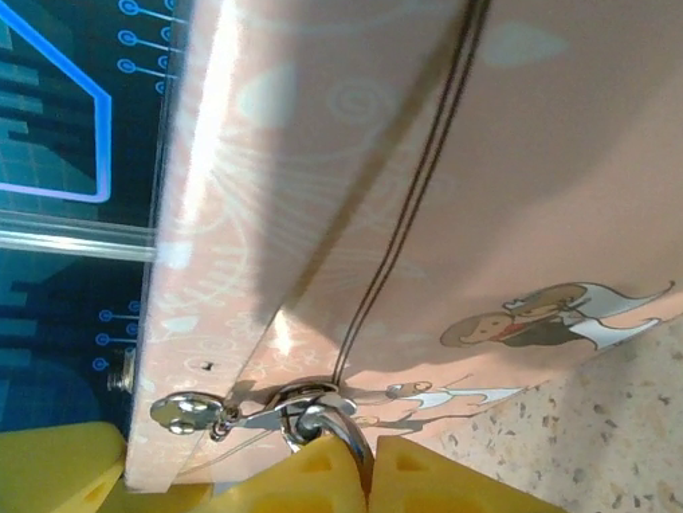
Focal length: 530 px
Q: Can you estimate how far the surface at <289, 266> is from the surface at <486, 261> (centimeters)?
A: 2.4 cm.
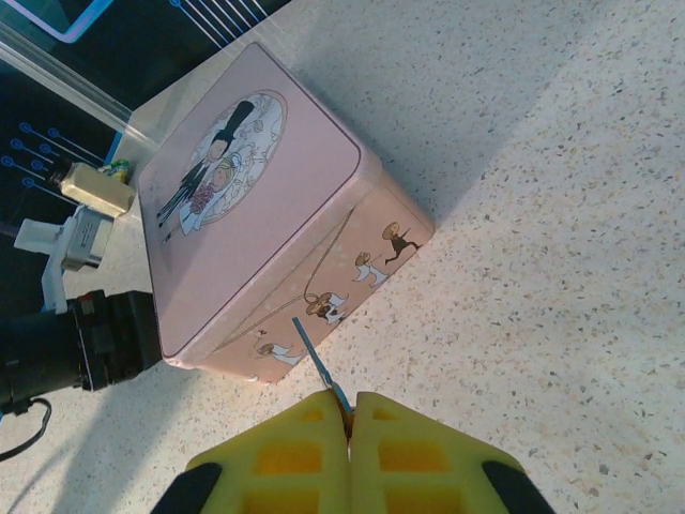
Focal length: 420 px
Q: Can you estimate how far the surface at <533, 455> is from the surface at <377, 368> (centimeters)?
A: 10.0 cm.
